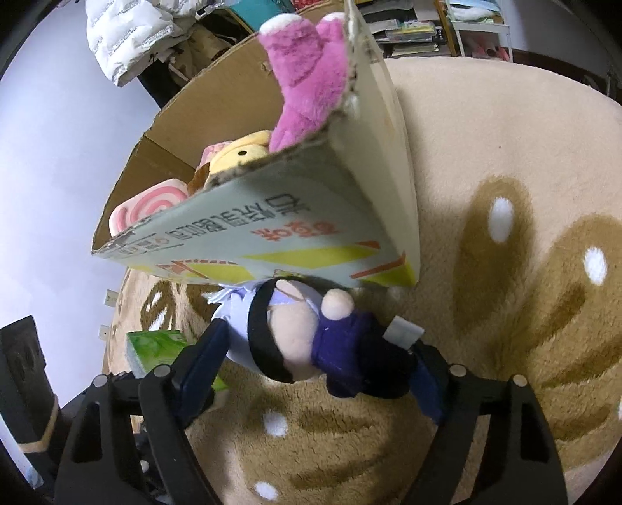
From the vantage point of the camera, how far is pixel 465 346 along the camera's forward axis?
3.84 inches

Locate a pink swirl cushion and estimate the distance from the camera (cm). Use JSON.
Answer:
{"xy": [143, 205], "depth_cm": 15.5}

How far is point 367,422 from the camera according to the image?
10.9 cm

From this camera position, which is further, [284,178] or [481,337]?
[481,337]

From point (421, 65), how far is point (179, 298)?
1.236ft

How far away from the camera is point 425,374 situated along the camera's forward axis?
0.07 metres

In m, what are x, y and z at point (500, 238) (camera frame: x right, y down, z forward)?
(0.106, -0.011, 0.102)

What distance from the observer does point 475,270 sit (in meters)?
0.11

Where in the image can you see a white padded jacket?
(128, 35)

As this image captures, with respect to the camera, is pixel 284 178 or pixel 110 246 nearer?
pixel 284 178

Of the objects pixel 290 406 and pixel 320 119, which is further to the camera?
pixel 290 406

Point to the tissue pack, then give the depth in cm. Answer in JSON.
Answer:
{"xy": [155, 345], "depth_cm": 13.9}

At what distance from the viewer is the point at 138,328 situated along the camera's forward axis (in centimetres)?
28.5

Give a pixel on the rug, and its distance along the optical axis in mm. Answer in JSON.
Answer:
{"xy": [505, 194], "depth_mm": 105}

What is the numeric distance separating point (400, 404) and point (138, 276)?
39.7cm

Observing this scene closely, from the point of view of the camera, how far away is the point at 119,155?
0.82 m

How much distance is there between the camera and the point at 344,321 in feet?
0.31

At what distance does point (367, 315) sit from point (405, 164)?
67mm

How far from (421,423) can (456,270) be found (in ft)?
0.28

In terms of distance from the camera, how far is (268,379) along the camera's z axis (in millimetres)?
151

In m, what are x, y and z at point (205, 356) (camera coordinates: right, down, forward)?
(-0.042, 0.040, 0.085)

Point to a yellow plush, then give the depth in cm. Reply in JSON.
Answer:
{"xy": [241, 155], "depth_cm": 16.2}

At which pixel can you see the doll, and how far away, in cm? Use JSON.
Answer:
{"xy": [306, 338], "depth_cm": 10.1}
